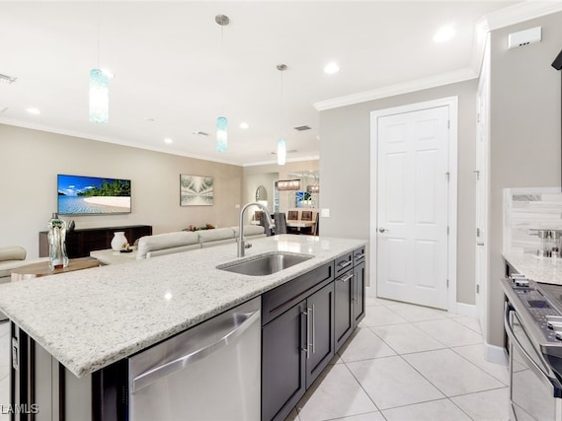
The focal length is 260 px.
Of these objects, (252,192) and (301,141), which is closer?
(301,141)

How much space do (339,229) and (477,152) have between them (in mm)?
1798

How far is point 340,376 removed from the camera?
75.5 inches

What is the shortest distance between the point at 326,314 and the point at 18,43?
11.6 feet

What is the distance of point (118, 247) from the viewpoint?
13.6 feet

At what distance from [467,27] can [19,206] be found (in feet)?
21.8

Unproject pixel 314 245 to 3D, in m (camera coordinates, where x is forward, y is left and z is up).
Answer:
(2.35, -0.30, -0.31)

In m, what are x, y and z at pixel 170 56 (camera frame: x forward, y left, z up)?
(2.61, 1.09, 1.52)

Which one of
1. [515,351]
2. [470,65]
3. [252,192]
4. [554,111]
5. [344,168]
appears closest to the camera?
[515,351]

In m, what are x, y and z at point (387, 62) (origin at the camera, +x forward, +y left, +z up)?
(2.68, -1.10, 1.52)

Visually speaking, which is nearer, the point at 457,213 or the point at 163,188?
the point at 457,213

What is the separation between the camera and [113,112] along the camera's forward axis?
423cm

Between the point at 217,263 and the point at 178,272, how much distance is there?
264 mm

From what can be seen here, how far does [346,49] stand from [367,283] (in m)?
2.74

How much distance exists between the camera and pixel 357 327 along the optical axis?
2580mm

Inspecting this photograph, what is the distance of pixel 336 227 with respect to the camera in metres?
3.70

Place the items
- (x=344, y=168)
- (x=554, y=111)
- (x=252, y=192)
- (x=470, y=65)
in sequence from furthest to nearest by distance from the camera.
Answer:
1. (x=252, y=192)
2. (x=344, y=168)
3. (x=470, y=65)
4. (x=554, y=111)

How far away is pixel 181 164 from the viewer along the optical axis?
23.8 feet

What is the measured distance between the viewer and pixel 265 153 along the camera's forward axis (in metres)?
7.53

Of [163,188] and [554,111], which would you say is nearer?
[554,111]

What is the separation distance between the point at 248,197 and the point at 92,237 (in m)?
5.15

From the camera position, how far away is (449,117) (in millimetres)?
2909

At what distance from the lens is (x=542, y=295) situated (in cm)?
110
